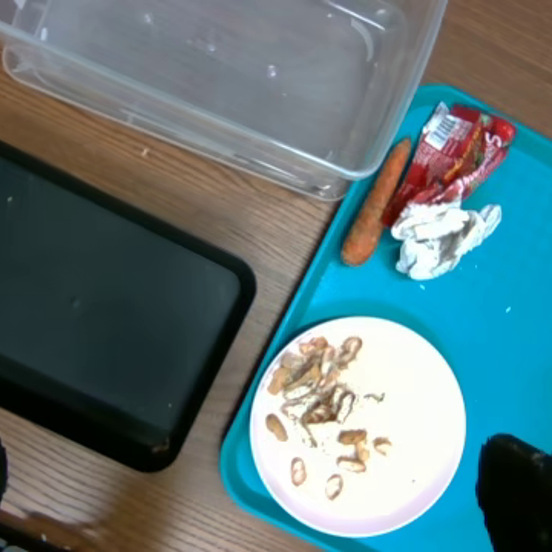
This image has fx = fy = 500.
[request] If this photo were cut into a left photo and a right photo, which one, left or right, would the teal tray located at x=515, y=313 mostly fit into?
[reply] Right.
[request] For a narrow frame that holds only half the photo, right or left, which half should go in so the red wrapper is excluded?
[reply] Left.
